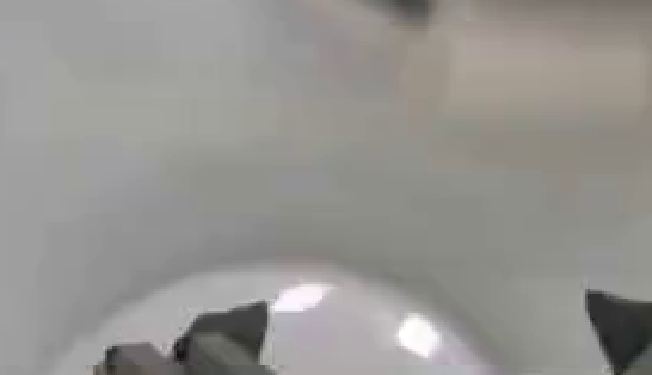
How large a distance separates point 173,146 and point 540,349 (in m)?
0.254

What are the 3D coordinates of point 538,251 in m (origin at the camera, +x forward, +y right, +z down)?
(0.476, 0.132, 0.040)

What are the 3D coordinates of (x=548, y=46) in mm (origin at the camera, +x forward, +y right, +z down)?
(270, 79, -50)

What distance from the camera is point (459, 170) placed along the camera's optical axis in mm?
471

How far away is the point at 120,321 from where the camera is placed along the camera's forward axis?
1.444 ft

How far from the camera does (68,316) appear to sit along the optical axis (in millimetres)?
461

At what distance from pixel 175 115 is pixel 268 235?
0.088 meters

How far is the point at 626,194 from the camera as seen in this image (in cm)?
47.8

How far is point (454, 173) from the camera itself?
1.546 feet

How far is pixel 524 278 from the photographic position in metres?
0.476

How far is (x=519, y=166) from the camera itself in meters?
0.473

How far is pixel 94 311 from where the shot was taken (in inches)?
18.16

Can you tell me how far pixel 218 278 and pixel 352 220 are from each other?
0.085 m

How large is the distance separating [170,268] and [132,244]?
26 millimetres

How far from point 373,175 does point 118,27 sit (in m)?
0.172

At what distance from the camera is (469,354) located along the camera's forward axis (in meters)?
0.452

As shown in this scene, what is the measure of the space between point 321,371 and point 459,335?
0.083 metres

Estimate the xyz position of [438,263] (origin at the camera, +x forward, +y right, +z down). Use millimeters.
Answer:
(473, 69, 46)
